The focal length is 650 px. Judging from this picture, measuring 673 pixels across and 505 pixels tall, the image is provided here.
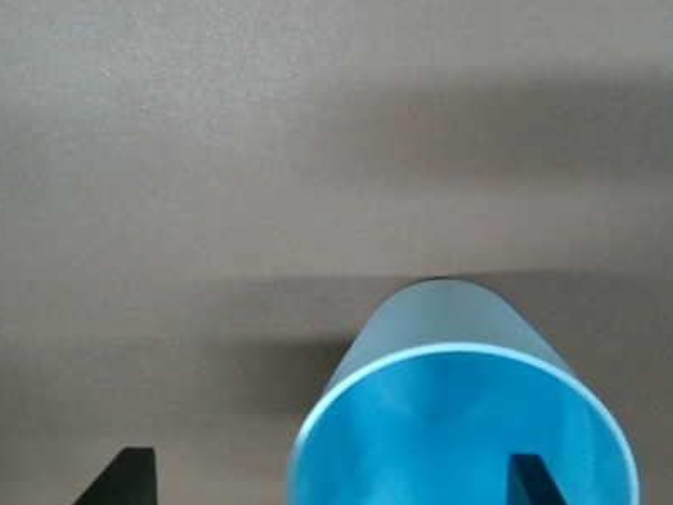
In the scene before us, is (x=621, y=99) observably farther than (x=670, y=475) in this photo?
No

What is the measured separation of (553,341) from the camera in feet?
0.703

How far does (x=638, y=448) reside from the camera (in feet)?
0.721

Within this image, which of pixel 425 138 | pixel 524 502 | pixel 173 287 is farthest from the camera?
pixel 173 287

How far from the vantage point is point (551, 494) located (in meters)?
0.128

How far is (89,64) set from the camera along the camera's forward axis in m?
0.210

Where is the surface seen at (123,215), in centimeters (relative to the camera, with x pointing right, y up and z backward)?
(-7.1, 1.2, -22.1)

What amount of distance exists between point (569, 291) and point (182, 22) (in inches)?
5.91

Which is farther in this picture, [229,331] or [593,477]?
[229,331]

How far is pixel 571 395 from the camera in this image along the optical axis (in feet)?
0.577

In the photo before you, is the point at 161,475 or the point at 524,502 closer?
the point at 524,502

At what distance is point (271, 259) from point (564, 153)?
3.96 inches

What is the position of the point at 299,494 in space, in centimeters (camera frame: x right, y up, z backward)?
(-0.8, -5.5, -15.0)

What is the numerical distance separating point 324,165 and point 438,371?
80 mm

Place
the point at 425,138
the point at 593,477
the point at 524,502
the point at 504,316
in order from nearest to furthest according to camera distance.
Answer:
the point at 524,502 < the point at 593,477 < the point at 504,316 < the point at 425,138

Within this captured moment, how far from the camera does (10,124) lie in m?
0.218

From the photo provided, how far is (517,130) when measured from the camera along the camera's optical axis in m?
0.199

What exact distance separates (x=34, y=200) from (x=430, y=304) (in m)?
0.139

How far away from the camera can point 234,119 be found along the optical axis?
0.209 meters

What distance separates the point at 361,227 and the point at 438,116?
43 millimetres

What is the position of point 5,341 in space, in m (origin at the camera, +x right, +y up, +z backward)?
(-0.118, -0.032, -0.238)

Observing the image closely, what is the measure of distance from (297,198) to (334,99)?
3.4cm

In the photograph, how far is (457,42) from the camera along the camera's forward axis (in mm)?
195
